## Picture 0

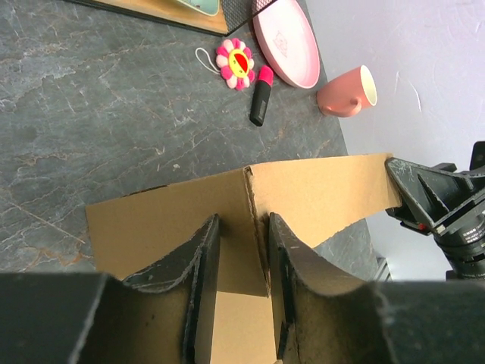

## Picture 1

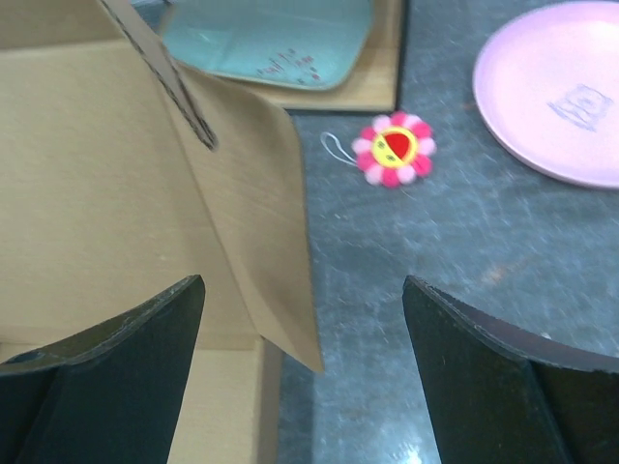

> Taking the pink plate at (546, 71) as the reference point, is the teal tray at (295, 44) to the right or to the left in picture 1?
left
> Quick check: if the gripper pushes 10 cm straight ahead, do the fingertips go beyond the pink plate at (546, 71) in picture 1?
no
